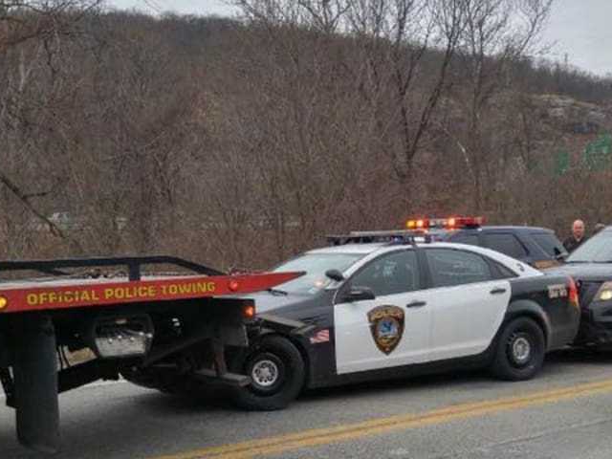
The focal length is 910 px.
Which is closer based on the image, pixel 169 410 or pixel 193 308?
pixel 193 308

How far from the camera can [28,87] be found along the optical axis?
611 inches

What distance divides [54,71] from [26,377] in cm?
1065

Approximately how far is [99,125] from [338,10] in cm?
781

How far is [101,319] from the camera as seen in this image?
18.5 feet

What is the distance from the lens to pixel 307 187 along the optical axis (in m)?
18.2

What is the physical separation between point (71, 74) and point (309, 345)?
9881 millimetres

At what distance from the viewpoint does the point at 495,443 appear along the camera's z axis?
21.7 feet

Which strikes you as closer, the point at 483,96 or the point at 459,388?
the point at 459,388

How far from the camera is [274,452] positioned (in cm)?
638

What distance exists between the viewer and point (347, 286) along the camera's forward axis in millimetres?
8359

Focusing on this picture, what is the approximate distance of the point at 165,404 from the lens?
8117mm

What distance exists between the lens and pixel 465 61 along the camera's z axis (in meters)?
30.6

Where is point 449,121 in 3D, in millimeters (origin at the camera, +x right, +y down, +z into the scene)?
(4731, -3536, 29953)

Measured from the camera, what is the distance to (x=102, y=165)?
18250 millimetres

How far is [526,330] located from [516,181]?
21.3 meters

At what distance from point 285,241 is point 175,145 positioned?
17.4 feet

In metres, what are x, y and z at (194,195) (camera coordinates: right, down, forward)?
(-2.23, -0.68, 18.20)

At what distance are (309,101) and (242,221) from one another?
3247 mm

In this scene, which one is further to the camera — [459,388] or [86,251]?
[86,251]

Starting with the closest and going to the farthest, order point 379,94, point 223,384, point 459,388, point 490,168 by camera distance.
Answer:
1. point 223,384
2. point 459,388
3. point 379,94
4. point 490,168

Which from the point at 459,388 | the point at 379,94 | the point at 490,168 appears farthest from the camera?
the point at 490,168

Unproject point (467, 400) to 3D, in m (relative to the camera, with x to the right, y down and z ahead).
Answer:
(1.45, 1.54, 8.20)
